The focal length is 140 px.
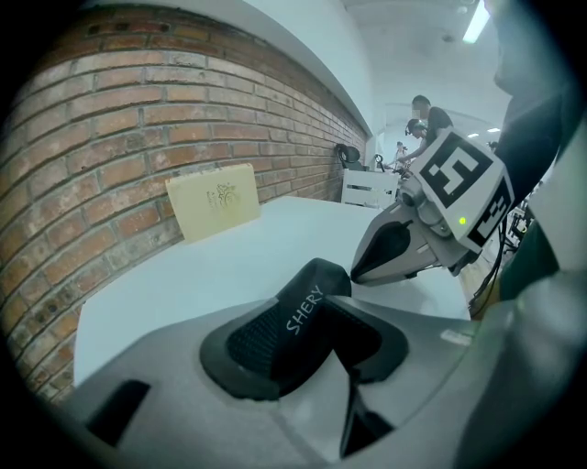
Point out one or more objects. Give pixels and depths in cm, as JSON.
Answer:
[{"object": "case", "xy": [294, 321], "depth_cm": 9.9}]

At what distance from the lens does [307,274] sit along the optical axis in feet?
0.431

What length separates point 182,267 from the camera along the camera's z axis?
233mm

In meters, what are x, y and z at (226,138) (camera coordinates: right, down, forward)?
(-0.220, -0.290, 0.354)

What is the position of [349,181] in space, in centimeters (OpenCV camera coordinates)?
(37.2, -35.6, 91.1)

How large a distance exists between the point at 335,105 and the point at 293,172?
0.844 m

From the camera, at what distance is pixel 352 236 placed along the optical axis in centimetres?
31.6

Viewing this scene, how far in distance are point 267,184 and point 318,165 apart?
0.497 metres

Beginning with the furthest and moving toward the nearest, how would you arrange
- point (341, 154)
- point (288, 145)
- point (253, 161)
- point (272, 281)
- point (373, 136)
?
point (373, 136) > point (341, 154) > point (288, 145) > point (253, 161) > point (272, 281)

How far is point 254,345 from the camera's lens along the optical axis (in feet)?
0.216

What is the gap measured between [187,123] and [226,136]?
4.87 inches

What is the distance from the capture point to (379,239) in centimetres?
16.9

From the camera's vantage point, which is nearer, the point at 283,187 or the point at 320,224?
the point at 320,224

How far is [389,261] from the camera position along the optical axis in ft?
0.448

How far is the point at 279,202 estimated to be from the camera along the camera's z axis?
0.557m

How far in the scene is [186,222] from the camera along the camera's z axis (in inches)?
11.15

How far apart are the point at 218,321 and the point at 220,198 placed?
1.098ft

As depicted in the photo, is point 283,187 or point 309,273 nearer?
point 309,273
